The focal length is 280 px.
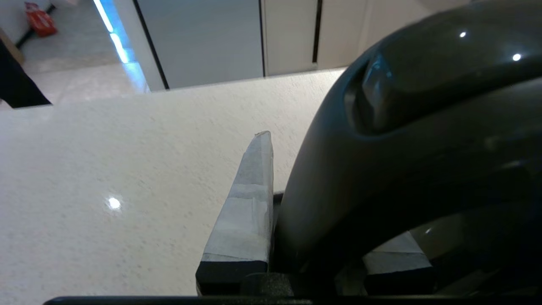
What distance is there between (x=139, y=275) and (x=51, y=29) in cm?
392.9

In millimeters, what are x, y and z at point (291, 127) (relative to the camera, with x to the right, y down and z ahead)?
(31, -51, 474)

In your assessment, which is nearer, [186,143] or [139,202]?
[139,202]

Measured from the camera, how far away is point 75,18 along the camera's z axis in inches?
136.59

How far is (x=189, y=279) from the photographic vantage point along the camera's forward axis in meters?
0.302

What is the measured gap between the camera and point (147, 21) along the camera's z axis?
158.2cm

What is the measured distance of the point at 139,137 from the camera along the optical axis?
0.461m

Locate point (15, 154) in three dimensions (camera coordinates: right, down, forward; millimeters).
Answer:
(-416, -4, 443)

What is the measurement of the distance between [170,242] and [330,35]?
189.9 cm

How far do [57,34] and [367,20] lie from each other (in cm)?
344.2

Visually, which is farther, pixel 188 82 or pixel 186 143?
pixel 188 82

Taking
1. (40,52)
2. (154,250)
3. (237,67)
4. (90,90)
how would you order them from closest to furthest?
(154,250) → (237,67) → (90,90) → (40,52)

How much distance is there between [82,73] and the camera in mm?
2593

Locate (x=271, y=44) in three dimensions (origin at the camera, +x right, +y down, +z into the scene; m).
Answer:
(-0.012, -0.759, 1.856)

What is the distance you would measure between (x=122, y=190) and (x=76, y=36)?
3.700 meters

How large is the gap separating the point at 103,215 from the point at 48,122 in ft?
0.901

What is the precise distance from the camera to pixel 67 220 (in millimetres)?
356

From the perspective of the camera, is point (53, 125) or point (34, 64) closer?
point (53, 125)

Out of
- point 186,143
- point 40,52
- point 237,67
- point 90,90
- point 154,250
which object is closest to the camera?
point 154,250

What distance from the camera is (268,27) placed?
1.771 meters

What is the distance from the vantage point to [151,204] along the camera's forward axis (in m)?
0.370

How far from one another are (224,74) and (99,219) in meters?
1.682

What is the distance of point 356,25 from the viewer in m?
1.891
